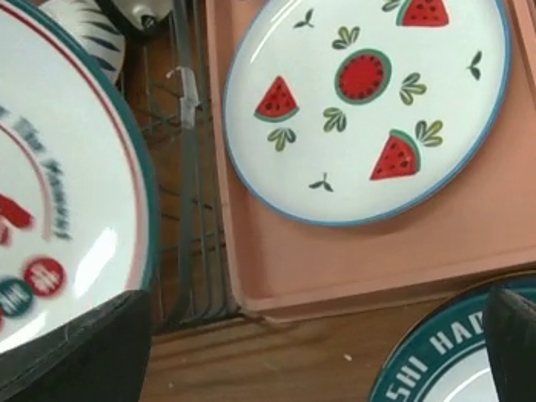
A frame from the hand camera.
Which side of the frame, left or right, holds the plate at <364, 89>?
Answer:
Right
Turning the camera which way, left or right, would fail to move the dish rack at <163, 83> toward the centre of the frame?
Answer:
Right
